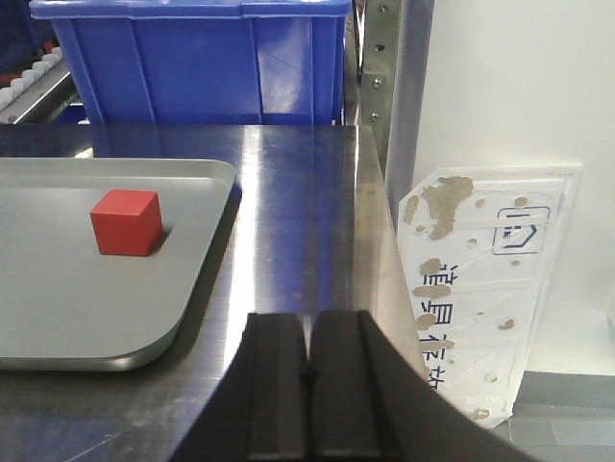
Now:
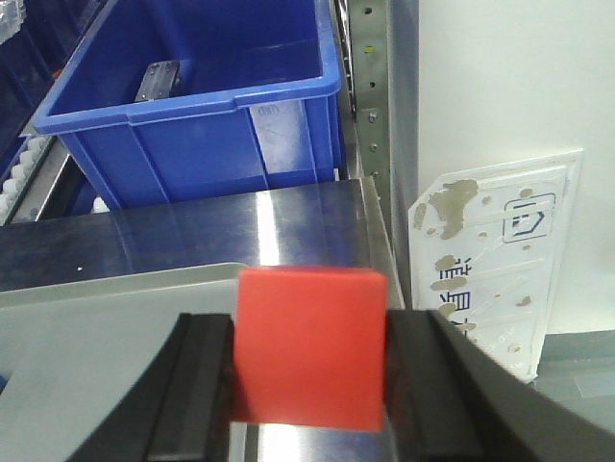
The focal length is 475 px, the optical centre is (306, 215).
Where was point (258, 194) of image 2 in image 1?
[248, 125]
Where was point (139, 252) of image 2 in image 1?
[113, 157]
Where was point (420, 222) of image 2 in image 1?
[410, 217]
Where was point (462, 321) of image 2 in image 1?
[441, 338]
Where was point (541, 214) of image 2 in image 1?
[533, 228]
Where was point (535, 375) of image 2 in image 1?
[510, 414]
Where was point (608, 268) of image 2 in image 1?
[596, 302]
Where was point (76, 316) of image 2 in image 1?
[31, 188]
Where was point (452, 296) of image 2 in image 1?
[433, 307]
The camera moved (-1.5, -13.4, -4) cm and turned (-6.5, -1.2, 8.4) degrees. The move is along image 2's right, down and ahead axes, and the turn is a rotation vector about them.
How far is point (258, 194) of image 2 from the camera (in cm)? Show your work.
In image 1: (248, 125)
Lens distortion: small
Corrected for the turn = (248, 125) rotated by (6.5, 1.2, -8.4) degrees = (240, 77)
Shift in y = 77 - 194 = -117 px
Pixels from centre = 77 - 215 = -138 px
Depth = (focal length · move down - pixels from centre · move ahead) / shift = (475 · (-13.4) - (-138) · (-4)) / (-117) = (-6365 - 552) / (-117) = -6917 / (-117) = 59.1 cm
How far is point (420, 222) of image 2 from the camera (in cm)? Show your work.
In image 1: (410, 217)
Lens distortion: small
Corrected for the turn = (410, 217) rotated by (6.5, 1.2, -8.4) degrees = (416, 147)
Shift in y = 147 - 222 = -75 px
Pixels from centre = 147 - 215 = -68 px
Depth = (focal length · move down - pixels from centre · move ahead) / shift = (475 · (-13.4) - (-68) · (-4)) / (-75) = (-6365 - 272) / (-75) = -6637 / (-75) = 88.5 cm
